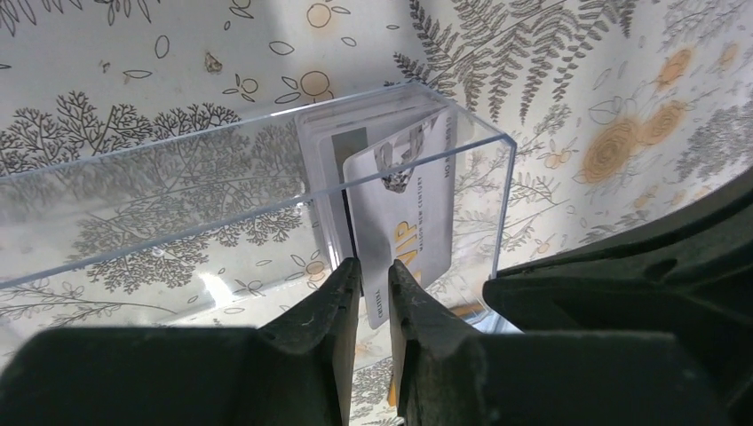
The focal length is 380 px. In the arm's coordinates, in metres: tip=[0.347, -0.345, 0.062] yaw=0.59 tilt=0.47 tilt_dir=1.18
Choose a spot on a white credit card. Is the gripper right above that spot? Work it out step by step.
White credit card: pixel (400, 203)
Where the gripper would land: (369, 259)
Error right in the image ≈ 0.015 m
Error up in the image ≈ 0.020 m
Image right, in the arm's axes = (cos(yaw), sin(yaw)) = (cos(0.59), sin(0.59)) = (0.831, 0.556)
Image up, in the arm's axes = (-sin(yaw), cos(yaw)) = (-0.556, 0.831)
Move = error right · image right + error up · image up = 0.015 · (0.831, 0.556) + 0.020 · (-0.556, 0.831) = (0.001, 0.025) m
Goal = tip + move = (0.347, -0.345) + (0.001, 0.025) = (0.348, -0.320) m
Distance to move = √(0.001² + 0.025²) = 0.025 m
Lined up (within 0.02 m)? 0.025 ≥ 0.02, so no
